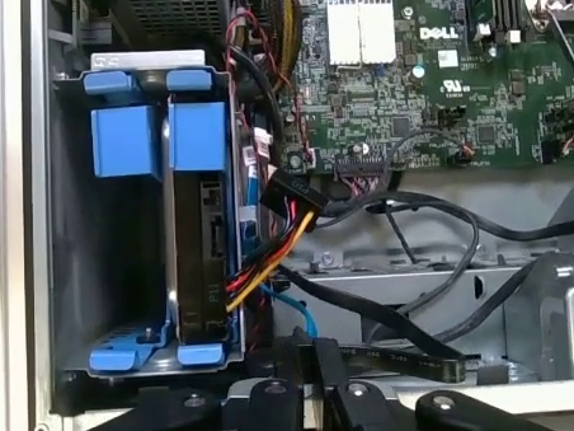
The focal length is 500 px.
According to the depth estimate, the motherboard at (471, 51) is 34.2cm from the camera.
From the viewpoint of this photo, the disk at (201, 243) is 19.4cm away.
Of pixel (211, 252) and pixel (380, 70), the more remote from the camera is pixel (380, 70).
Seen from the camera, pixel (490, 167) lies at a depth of 34.7cm.
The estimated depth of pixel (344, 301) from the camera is 23.0cm.
